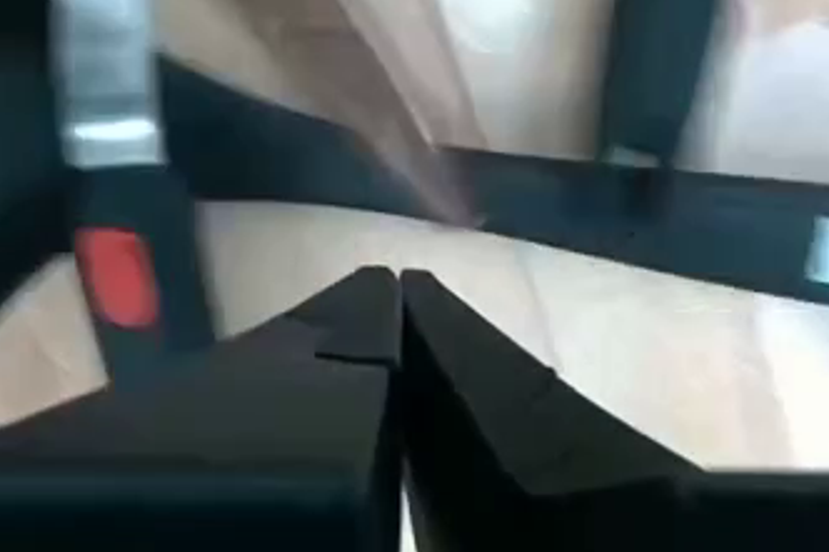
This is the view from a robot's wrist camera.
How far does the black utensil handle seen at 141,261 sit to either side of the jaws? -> 4.2 cm to the left
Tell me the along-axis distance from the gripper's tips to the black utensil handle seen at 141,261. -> 3.7 cm
